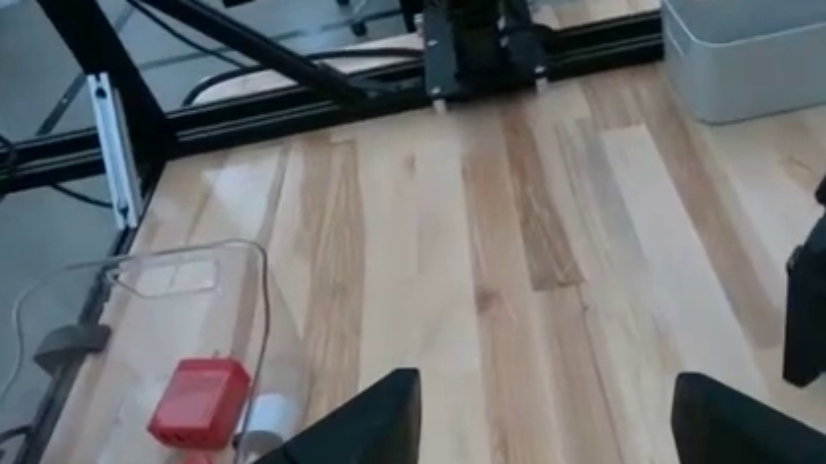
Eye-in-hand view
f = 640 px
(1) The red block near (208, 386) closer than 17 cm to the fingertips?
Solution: no
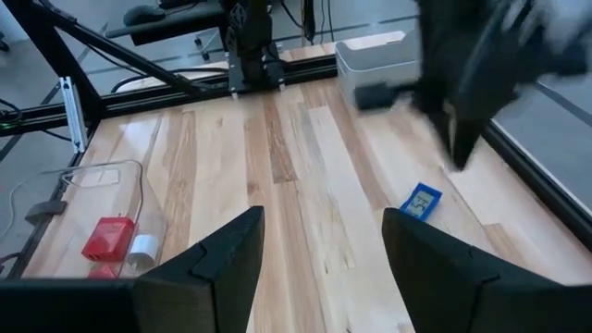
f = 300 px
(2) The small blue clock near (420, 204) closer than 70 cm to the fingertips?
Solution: yes
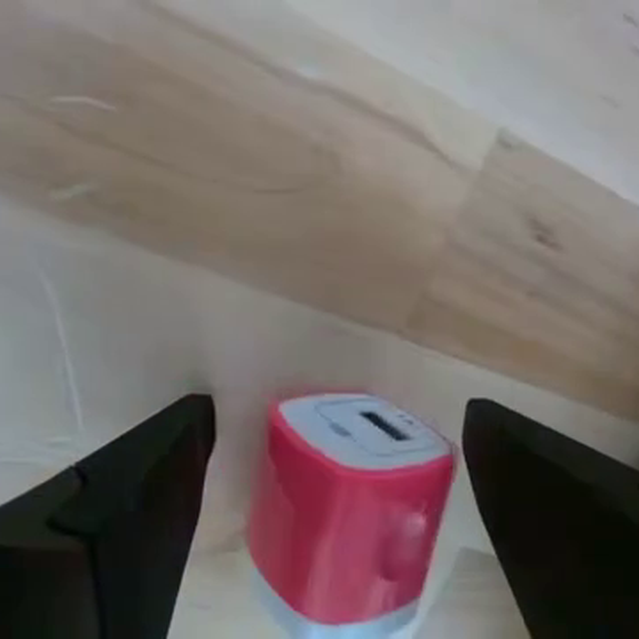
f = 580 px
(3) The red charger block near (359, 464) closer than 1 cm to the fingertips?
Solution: no
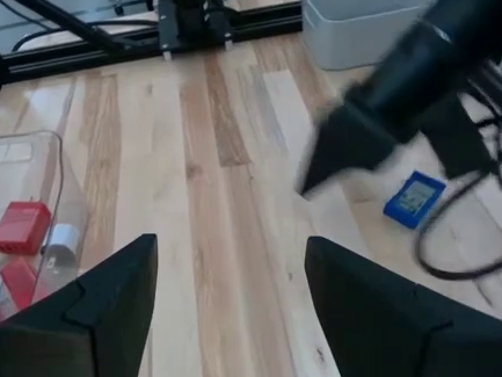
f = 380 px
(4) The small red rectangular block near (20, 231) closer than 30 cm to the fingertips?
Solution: no
